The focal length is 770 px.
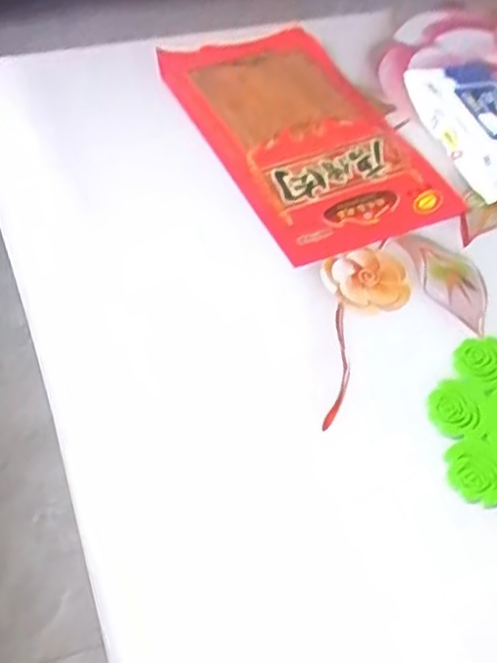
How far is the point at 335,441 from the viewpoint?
50.4cm

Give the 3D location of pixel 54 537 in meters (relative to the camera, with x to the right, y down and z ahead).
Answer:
(-0.225, 0.238, 0.868)

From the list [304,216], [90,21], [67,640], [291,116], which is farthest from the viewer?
[90,21]

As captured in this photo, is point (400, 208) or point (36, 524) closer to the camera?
point (400, 208)

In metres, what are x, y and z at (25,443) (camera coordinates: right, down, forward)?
(-0.277, 0.139, 0.943)

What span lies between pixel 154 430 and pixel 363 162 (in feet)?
1.02

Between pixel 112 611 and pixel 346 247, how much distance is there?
0.33 m

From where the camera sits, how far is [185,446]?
509mm

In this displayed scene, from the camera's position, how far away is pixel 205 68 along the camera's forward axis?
29.73 inches

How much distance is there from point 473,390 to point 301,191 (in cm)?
23.0

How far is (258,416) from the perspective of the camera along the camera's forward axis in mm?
518

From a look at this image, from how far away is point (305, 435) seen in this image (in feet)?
1.66

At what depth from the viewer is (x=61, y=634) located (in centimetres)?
81.2

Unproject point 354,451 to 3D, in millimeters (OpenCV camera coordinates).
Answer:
(70, 80, 503)

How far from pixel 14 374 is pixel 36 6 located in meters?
1.21

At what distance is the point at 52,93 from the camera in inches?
35.38

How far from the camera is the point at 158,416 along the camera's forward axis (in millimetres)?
520

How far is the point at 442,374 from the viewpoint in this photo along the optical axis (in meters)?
0.54

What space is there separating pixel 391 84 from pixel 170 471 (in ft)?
1.56

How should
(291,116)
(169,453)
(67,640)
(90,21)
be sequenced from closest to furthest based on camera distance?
(169,453) → (291,116) → (67,640) → (90,21)

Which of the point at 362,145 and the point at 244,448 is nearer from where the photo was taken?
the point at 244,448

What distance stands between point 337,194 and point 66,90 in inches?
16.95

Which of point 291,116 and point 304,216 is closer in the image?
point 304,216
